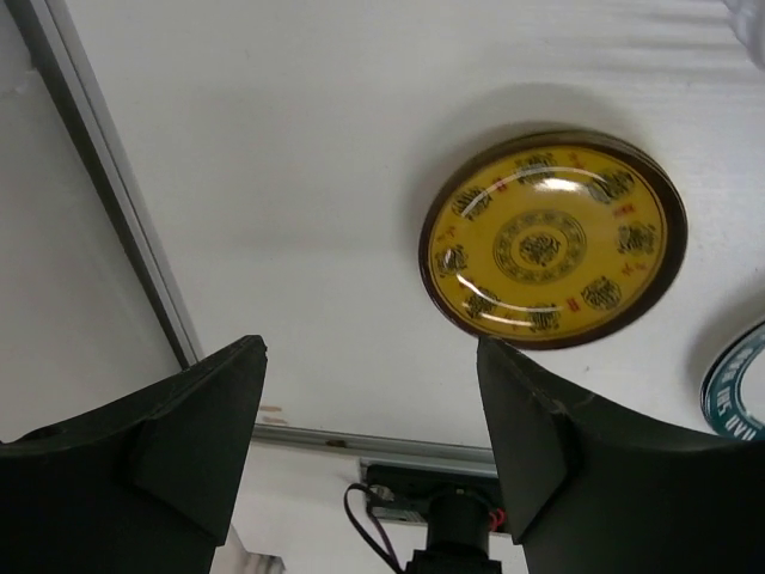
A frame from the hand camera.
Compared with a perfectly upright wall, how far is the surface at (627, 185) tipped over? 73°.
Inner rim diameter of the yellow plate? 13.7 centimetres.
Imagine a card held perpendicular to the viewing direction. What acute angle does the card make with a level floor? 38°.
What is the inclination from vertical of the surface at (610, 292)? 76°.
